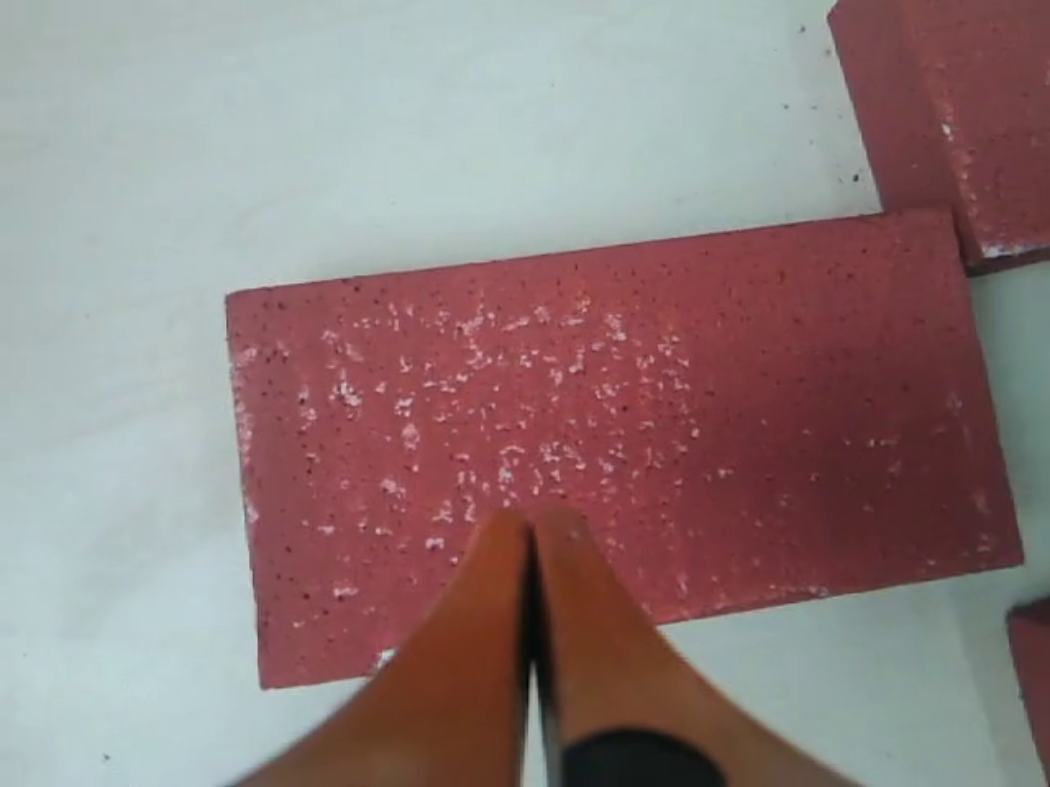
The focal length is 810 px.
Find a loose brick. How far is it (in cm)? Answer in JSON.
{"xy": [607, 443], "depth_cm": 25.1}
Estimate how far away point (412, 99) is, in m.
0.313
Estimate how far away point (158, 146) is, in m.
0.302
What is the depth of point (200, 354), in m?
0.293
